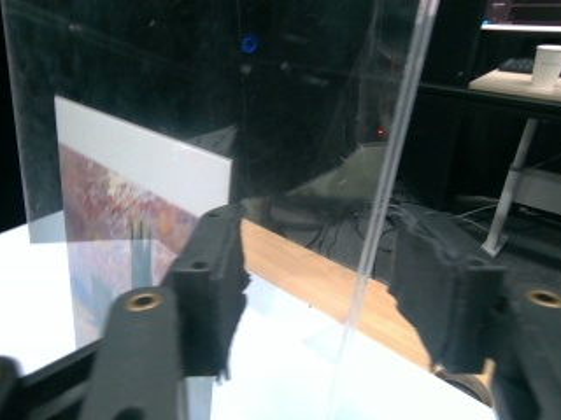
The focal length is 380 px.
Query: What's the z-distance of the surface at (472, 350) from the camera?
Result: 74 mm
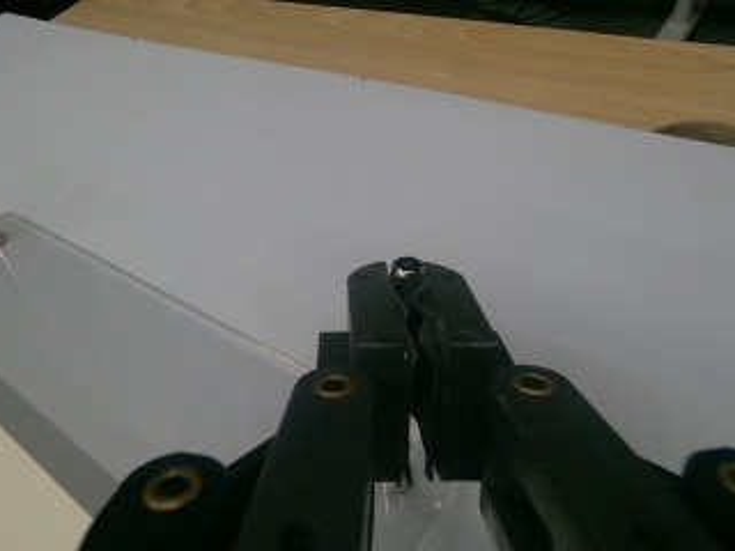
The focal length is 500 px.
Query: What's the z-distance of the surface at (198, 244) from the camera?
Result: 201 mm
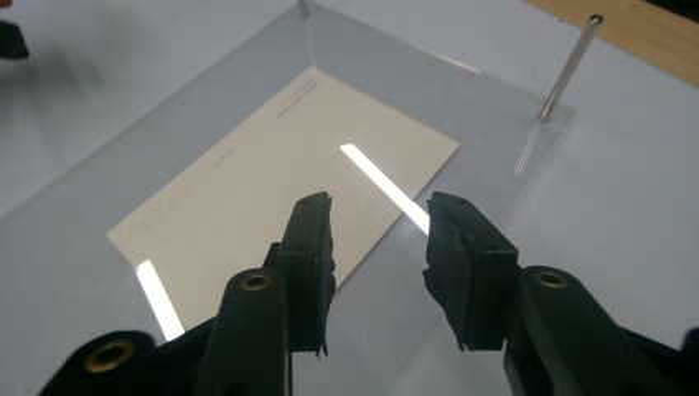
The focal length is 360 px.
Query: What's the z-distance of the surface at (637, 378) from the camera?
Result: 47 mm
